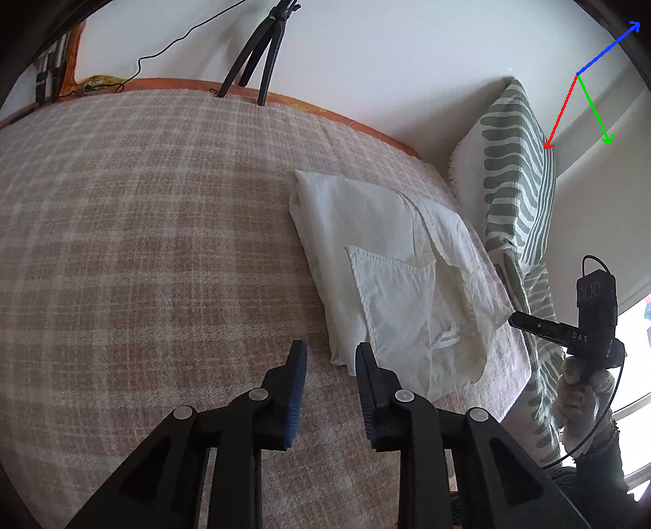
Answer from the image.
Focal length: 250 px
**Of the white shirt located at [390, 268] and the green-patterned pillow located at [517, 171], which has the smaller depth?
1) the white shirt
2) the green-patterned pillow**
1

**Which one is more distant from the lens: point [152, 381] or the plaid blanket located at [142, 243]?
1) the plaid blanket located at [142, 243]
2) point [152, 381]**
1

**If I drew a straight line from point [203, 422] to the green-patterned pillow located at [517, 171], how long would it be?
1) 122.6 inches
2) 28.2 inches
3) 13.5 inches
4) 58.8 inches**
2

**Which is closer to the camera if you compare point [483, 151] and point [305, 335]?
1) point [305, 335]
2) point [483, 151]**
1

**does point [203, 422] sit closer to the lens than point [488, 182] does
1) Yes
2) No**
1

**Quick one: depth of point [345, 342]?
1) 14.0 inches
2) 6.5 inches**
2

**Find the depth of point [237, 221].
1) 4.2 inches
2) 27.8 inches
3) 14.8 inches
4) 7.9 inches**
4

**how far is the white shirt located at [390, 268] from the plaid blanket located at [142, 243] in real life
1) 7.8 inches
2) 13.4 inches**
1

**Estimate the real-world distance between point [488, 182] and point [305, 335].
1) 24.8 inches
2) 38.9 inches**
1

